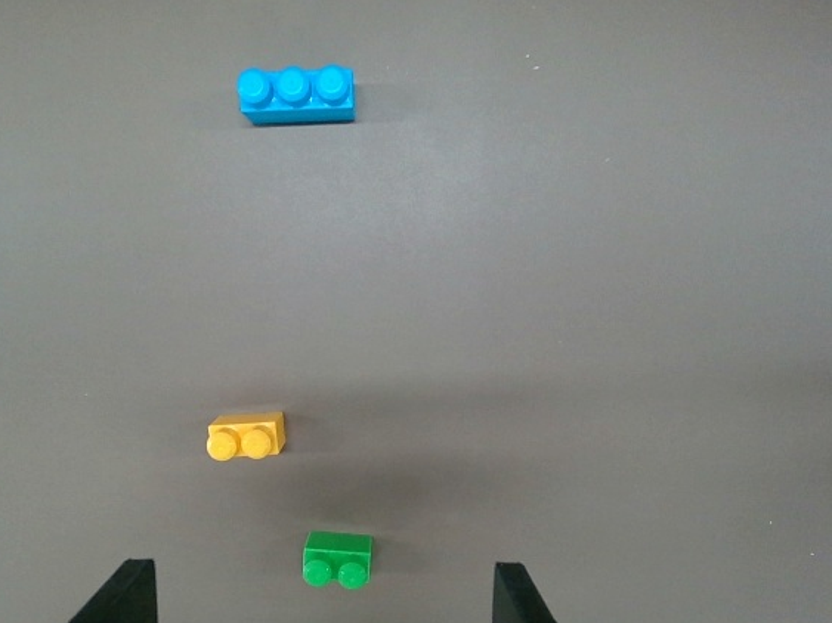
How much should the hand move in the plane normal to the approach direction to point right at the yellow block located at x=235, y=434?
Go 11 centimeters to the left and 4 centimeters down.
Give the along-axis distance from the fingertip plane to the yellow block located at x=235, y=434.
About 35 centimeters, forward only.
